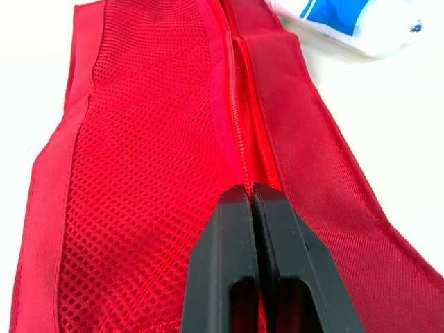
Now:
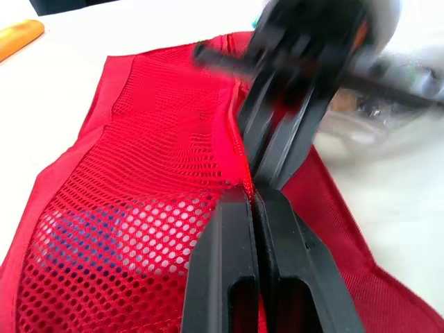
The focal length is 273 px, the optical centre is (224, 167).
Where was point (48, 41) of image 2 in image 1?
out of view
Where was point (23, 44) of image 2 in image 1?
out of view
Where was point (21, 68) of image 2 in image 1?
out of view
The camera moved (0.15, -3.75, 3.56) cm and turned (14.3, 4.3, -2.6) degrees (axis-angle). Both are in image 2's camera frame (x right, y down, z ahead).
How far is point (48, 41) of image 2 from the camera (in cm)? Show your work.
In image 1: out of view, so can't triangulate
Depth by eye ~ 43.5 cm
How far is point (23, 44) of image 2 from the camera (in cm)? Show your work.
In image 1: out of view, so can't triangulate
Depth by eye ~ 44.0 cm
